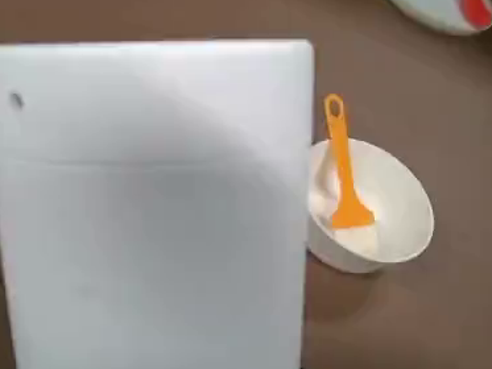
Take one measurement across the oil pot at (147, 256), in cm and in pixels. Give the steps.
Physical span ~ 5.1 cm
Opposite edges: (3, 266), (304, 266)
Span in the image = 304 - 3 = 301 px
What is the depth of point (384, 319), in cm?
40.2
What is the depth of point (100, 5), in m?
0.530
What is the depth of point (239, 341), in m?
0.083
